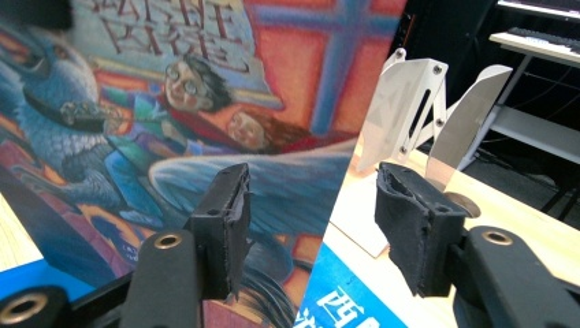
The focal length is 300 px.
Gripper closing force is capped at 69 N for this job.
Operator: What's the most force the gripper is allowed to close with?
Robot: The gripper may close with at most 69 N of force.
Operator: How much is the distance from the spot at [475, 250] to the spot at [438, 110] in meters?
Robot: ~0.32 m
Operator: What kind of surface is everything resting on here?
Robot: Things are resting on a light wood-coloured tabletop.
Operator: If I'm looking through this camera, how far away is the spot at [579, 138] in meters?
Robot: ~1.46 m
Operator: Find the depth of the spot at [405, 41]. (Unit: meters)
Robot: ~1.91 m
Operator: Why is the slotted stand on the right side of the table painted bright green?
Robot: It isn't green; it's white.
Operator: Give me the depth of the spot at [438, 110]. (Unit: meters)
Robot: ~0.34 m
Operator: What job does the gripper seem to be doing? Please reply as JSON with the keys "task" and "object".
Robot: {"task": "handling or placing a book", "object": "illustrated book"}
